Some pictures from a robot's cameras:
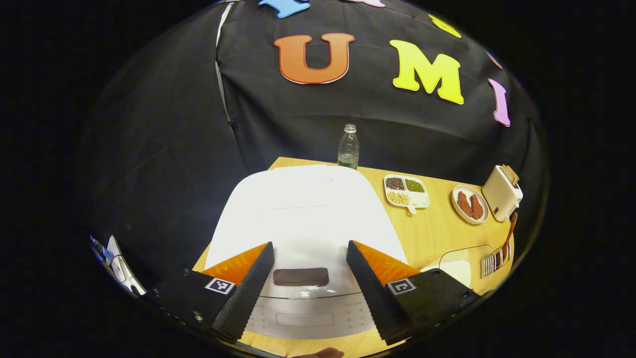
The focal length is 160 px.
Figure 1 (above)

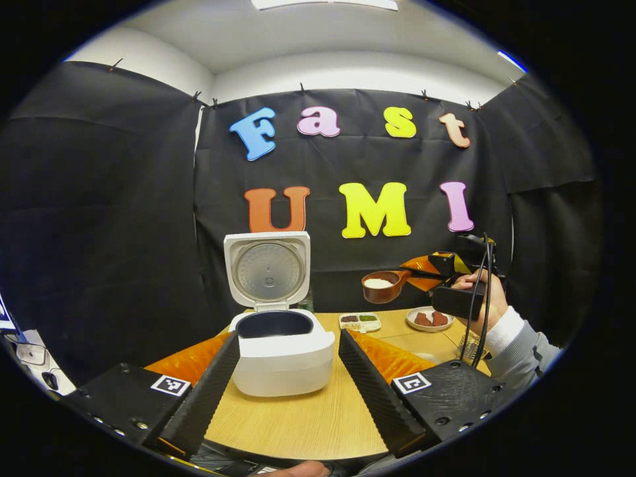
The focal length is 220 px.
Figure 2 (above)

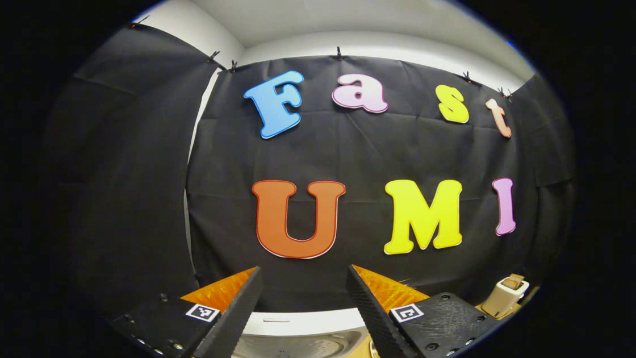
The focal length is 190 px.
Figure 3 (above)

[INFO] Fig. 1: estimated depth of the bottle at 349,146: 40.2 cm.
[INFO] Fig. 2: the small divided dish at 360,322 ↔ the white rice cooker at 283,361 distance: 47.6 cm.
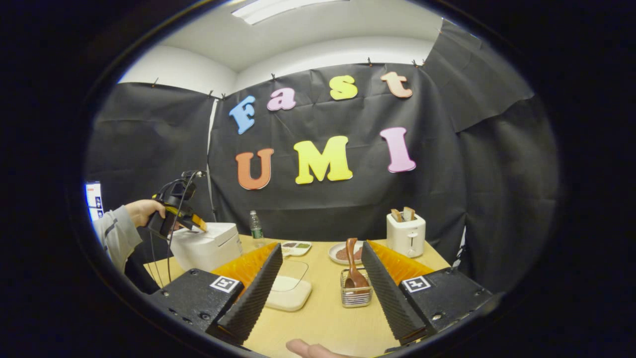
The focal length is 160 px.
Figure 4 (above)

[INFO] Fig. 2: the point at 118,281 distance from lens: 50.7 cm.
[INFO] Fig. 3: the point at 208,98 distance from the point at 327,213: 79.2 cm.
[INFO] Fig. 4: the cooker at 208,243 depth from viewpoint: 37.9 cm.
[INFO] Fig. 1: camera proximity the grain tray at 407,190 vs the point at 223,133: The grain tray at 407,190.
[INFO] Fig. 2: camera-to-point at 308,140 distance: 94.7 cm.
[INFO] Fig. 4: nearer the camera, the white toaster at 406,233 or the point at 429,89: The white toaster at 406,233.
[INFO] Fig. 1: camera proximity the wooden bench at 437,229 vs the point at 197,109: The wooden bench at 437,229.
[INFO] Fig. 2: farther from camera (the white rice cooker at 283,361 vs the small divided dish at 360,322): The small divided dish.
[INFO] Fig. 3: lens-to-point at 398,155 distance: 58.2 cm.
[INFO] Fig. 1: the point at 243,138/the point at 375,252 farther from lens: The point at 243,138.
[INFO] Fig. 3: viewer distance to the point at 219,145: 62.3 cm.
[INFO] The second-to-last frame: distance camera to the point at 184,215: 51.8 cm.
